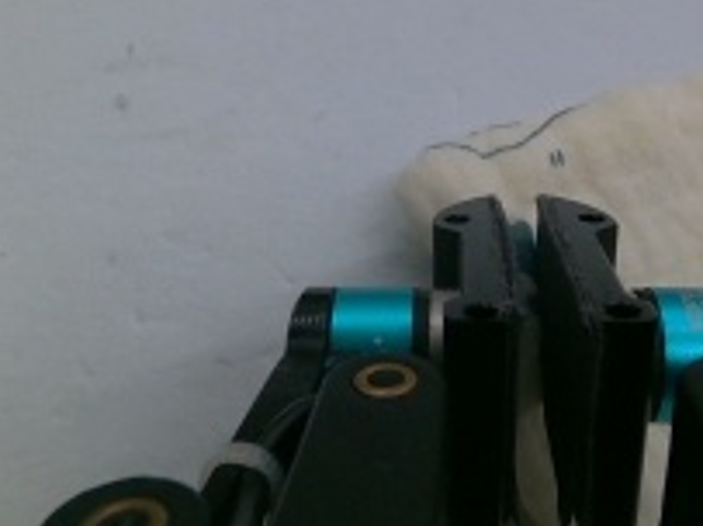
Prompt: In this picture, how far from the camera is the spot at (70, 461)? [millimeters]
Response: 102 mm

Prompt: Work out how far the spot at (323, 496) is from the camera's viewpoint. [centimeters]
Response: 5.6 cm

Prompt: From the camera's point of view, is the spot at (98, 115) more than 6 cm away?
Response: yes

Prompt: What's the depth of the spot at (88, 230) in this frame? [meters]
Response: 0.118 m

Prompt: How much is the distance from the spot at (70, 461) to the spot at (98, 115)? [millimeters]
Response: 57 mm

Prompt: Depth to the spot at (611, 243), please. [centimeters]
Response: 9.2 cm

